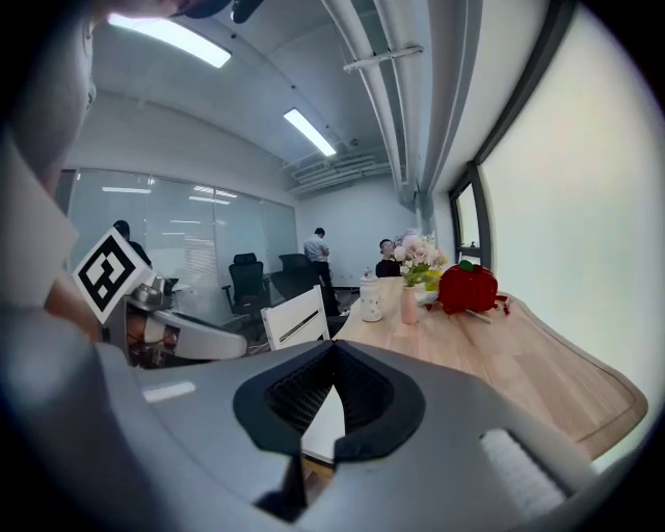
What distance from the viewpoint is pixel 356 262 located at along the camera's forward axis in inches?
138.59

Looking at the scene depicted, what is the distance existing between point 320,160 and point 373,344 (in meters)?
3.669

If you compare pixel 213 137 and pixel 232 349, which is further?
pixel 213 137

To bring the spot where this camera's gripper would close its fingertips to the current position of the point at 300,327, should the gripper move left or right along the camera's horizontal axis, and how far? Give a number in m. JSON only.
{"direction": "left", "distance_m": 0.127}

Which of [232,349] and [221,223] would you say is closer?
[232,349]

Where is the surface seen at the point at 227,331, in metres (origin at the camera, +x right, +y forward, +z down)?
(-0.104, 0.127, 0.067)

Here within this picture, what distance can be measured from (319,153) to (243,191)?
1719mm

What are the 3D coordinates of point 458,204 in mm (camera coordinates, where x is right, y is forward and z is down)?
(1689, 1744, -804)

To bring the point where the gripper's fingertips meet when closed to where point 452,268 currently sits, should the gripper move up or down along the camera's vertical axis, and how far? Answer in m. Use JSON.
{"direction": "up", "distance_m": 0.033}

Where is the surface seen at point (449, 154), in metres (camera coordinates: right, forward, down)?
(0.964, 0.990, -0.918)

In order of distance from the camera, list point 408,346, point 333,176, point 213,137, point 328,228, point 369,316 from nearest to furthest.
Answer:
1. point 408,346
2. point 369,316
3. point 213,137
4. point 333,176
5. point 328,228

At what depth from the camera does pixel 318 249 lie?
2.769m

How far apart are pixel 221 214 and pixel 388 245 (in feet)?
8.765

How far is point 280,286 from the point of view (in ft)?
3.333

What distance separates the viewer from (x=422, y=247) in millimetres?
406

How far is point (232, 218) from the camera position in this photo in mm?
2466

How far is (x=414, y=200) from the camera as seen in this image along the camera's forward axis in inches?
110.06

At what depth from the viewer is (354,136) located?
2.471 m

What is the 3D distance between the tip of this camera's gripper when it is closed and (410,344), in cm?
37.2

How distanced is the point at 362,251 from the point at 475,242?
2254 mm

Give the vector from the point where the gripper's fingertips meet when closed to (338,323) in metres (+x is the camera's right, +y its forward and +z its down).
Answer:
(0.023, 0.637, 0.246)

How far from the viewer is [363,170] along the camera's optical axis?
9.765ft

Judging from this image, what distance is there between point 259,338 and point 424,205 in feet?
11.185

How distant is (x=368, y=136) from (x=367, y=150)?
1.050 feet

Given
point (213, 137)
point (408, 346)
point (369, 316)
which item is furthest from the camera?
point (213, 137)

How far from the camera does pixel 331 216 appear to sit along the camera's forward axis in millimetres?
3694
